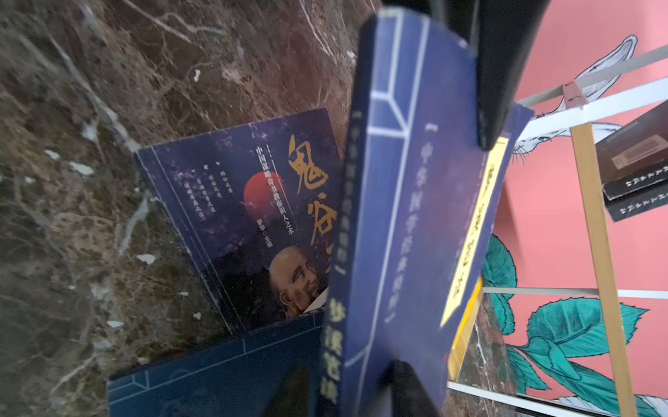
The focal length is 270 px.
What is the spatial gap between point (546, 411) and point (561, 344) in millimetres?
449

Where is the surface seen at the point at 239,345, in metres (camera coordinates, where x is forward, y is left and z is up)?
(0.162, 0.057, -0.079)

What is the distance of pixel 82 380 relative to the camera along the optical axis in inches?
5.34

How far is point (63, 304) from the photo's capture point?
0.137 m

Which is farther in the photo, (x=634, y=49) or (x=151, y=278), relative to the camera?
(x=634, y=49)

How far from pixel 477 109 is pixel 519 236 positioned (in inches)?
23.90

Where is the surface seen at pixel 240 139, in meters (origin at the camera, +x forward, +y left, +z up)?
(0.198, 0.066, 0.045)

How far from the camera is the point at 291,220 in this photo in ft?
0.726

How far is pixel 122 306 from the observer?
5.98 inches

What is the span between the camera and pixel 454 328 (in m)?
0.120

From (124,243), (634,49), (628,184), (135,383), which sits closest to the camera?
(135,383)

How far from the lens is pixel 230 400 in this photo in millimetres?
155

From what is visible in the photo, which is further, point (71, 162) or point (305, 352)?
point (305, 352)

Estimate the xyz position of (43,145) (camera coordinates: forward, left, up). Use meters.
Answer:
(0.144, 0.145, 0.029)

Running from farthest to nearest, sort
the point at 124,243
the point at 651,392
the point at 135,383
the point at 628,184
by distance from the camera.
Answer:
1. the point at 651,392
2. the point at 628,184
3. the point at 124,243
4. the point at 135,383

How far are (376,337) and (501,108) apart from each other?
6.7 cm

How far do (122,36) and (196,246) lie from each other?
13.0cm

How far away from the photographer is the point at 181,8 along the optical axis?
0.208m

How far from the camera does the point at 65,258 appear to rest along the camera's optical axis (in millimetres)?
141

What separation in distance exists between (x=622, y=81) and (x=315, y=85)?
18.48 inches

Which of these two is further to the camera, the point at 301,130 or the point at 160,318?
the point at 301,130

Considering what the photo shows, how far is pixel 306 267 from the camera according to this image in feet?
0.741

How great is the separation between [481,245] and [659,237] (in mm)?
578
